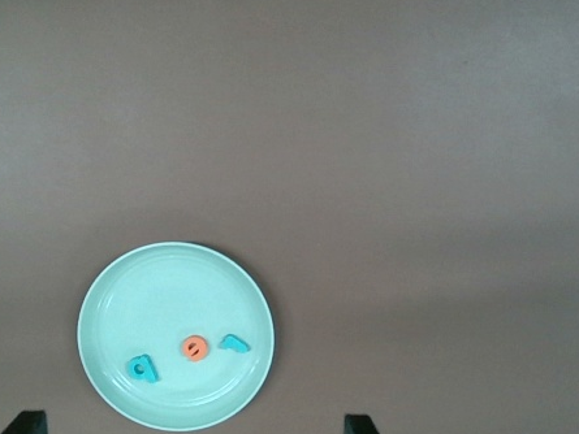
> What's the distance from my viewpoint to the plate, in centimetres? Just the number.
52.2
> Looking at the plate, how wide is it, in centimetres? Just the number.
19.7
